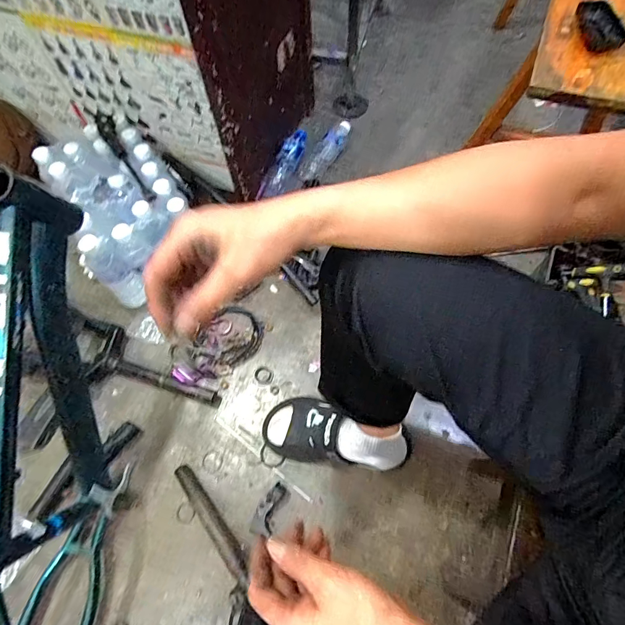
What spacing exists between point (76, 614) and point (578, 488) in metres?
0.792

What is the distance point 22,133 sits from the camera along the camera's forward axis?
3.227 feet

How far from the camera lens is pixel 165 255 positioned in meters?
0.291

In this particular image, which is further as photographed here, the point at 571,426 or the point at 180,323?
the point at 571,426

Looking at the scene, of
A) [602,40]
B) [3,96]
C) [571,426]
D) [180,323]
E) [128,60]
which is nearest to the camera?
[180,323]

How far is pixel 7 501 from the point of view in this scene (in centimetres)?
51.9

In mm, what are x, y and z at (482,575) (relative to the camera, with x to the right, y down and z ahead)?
(287, 444, 670)

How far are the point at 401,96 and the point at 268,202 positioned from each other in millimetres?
1143

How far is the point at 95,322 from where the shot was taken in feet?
2.885

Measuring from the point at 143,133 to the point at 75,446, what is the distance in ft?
2.327

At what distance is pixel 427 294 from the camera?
357mm

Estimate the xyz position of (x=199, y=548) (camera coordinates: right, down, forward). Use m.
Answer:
(-0.203, 0.424, 0.714)

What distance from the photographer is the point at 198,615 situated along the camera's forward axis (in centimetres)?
66.1

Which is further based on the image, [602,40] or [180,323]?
[602,40]

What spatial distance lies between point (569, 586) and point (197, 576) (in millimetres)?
590

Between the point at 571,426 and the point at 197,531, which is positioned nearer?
the point at 571,426

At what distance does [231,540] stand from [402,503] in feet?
1.015

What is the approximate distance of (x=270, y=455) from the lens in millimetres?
766

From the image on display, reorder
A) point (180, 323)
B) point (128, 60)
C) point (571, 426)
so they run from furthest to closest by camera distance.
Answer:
point (128, 60) > point (571, 426) > point (180, 323)

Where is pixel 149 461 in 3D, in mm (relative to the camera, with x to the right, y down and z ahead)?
(-325, 295, 789)

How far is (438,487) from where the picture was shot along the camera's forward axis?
73.5 centimetres

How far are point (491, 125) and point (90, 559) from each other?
113.0 cm

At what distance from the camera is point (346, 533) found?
2.291 ft
